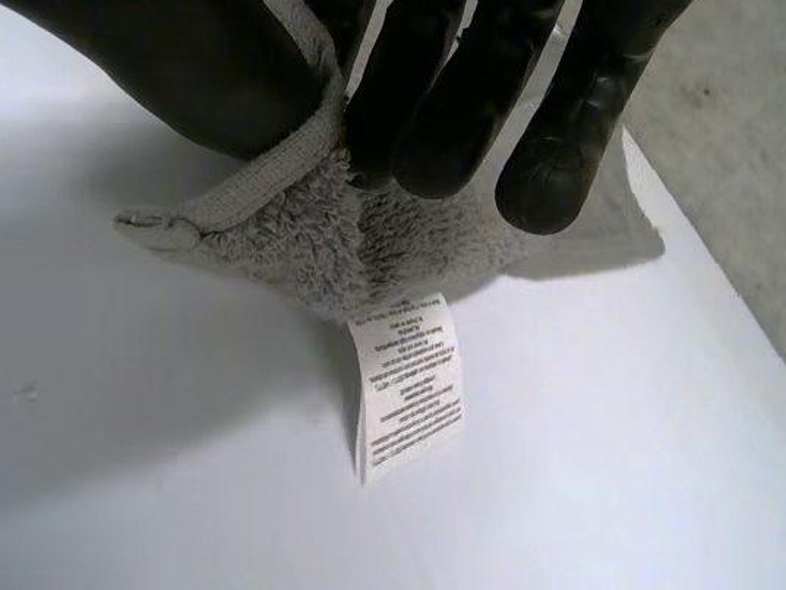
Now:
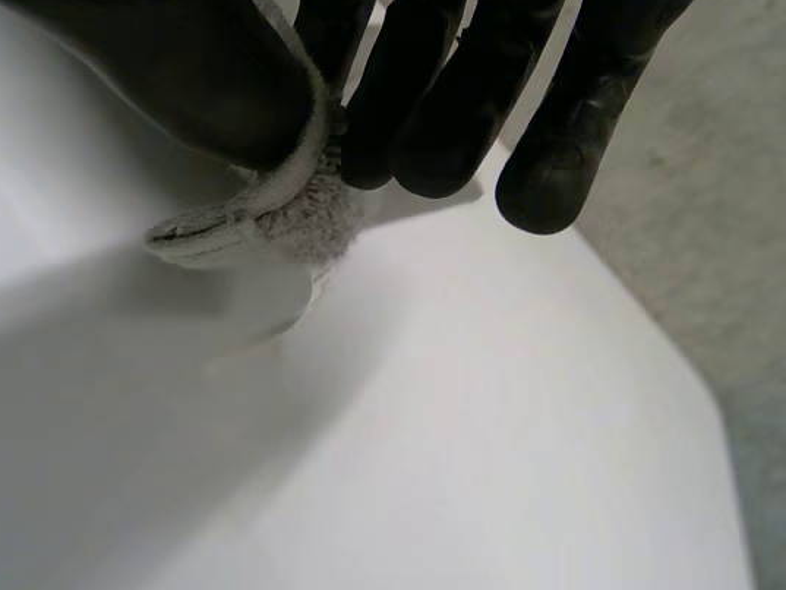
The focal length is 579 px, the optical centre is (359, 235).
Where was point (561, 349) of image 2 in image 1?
[754, 460]
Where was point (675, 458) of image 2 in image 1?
out of view
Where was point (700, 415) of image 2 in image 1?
out of view
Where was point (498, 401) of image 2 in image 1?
[699, 517]
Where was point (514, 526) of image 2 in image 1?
out of view
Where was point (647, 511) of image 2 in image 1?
out of view
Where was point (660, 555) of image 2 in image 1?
out of view
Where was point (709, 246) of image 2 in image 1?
out of view
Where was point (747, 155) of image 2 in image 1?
out of view
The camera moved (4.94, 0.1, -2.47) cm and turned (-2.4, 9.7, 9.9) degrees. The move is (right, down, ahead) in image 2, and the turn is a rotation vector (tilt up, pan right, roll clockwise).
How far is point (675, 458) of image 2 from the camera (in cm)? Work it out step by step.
Same point in image 1: out of view, so can't triangulate
Depth ≈ 42.5 cm
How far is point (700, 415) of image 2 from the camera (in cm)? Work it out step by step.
Same point in image 1: out of view, so can't triangulate
Depth ≈ 53.3 cm
